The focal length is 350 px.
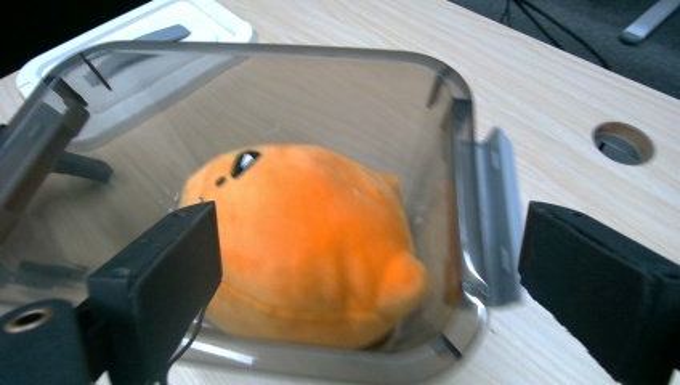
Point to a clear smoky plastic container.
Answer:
[461, 161]

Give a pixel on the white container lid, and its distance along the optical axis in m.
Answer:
[161, 31], 0.403 m

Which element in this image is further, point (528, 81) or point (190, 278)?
point (528, 81)

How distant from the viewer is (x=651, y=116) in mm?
326

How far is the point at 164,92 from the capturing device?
23.6 cm

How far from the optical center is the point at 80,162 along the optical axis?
297 mm

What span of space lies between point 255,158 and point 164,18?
37.1cm

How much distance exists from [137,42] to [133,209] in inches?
5.91

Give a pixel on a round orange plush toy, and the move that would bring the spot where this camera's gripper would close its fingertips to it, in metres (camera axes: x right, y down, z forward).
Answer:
(305,241), offset (-0.024, 0.015, 0.044)

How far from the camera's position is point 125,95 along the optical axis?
22.9 cm

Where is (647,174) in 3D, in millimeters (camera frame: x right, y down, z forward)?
(261, -15, 294)

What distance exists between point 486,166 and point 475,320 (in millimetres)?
79

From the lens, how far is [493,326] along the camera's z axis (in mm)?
239

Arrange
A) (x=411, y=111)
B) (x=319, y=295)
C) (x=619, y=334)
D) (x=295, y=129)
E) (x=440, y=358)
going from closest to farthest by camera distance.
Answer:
(x=619, y=334) < (x=440, y=358) < (x=319, y=295) < (x=411, y=111) < (x=295, y=129)

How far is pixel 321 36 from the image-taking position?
41.0cm

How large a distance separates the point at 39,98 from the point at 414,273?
0.224 metres

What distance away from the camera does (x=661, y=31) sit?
131.5 centimetres

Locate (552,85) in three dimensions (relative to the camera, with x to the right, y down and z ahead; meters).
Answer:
(0.216, -0.108, 0.352)

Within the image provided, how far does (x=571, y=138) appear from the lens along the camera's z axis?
31.7cm

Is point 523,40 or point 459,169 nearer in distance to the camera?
point 459,169
